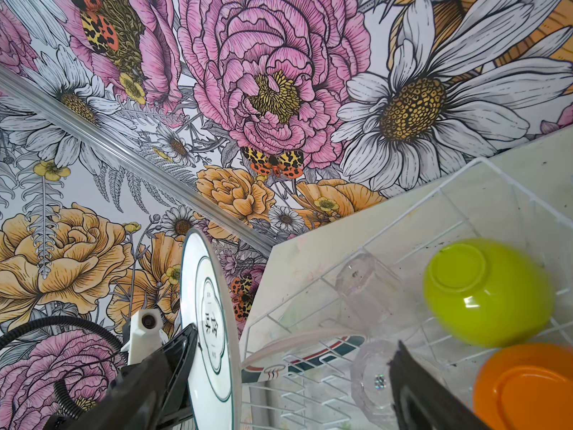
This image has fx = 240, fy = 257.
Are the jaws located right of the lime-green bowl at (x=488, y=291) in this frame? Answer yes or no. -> no
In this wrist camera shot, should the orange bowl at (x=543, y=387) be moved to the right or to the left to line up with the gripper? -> left
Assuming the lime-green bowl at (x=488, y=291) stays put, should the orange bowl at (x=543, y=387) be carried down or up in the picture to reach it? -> up
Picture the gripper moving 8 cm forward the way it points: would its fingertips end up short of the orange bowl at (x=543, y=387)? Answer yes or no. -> no
